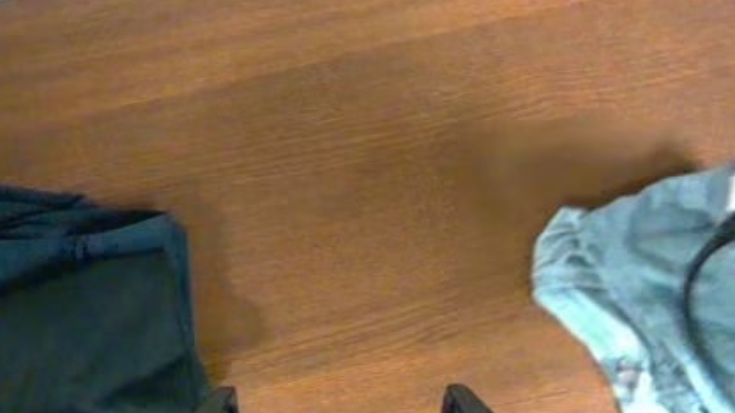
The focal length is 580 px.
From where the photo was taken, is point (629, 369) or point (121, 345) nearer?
point (121, 345)

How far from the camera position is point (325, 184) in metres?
0.516

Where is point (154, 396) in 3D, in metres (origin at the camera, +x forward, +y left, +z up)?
(0.417, 0.158, -0.141)

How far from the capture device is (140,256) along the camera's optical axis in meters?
0.454

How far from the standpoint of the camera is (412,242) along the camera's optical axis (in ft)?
1.649

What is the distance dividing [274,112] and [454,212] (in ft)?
0.621

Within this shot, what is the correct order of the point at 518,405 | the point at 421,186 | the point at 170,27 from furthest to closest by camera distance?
1. the point at 170,27
2. the point at 421,186
3. the point at 518,405

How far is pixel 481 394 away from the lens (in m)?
0.474

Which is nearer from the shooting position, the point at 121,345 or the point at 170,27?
the point at 121,345

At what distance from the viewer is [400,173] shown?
51.6cm

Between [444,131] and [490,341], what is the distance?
188 millimetres

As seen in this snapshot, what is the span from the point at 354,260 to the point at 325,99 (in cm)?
15.2

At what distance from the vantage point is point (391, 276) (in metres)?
0.497

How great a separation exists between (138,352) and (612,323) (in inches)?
14.97

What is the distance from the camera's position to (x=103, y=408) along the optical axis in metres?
0.411

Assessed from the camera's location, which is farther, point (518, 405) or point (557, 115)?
point (557, 115)

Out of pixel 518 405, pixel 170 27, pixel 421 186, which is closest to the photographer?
pixel 518 405

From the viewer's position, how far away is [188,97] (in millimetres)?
538

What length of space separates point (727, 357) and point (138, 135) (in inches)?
21.39

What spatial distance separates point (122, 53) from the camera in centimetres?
55.0

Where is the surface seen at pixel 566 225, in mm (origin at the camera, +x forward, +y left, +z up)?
(500, -171, -16)

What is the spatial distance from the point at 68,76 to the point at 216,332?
0.291 meters

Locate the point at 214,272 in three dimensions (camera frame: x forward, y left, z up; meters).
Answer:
(0.502, 0.135, -0.058)
